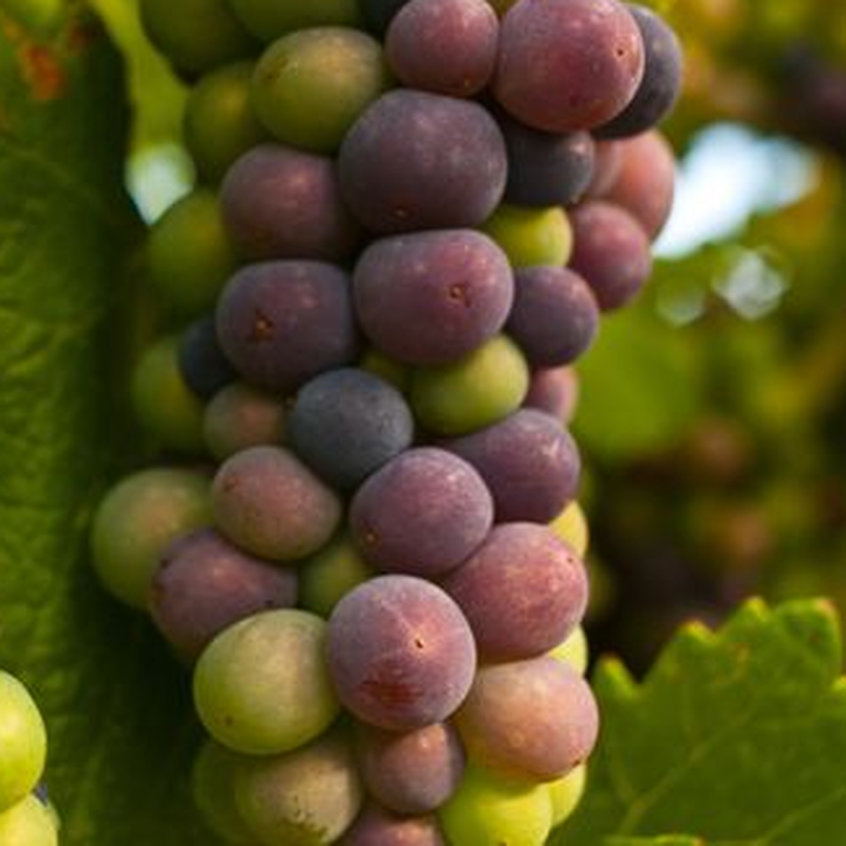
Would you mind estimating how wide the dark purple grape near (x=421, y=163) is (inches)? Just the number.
0.5

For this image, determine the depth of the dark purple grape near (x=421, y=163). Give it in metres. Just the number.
0.296

